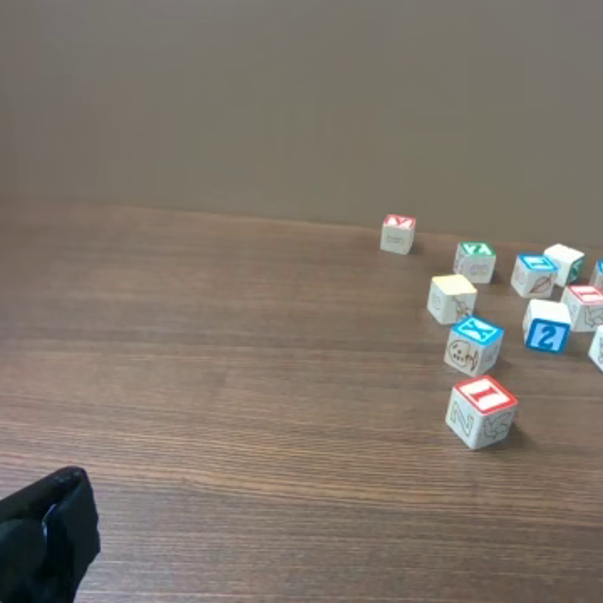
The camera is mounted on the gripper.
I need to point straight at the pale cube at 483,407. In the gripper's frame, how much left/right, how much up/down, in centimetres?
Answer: right 7.3 cm; down 12.8 cm
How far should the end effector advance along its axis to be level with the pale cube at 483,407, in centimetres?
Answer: about 19.6 cm
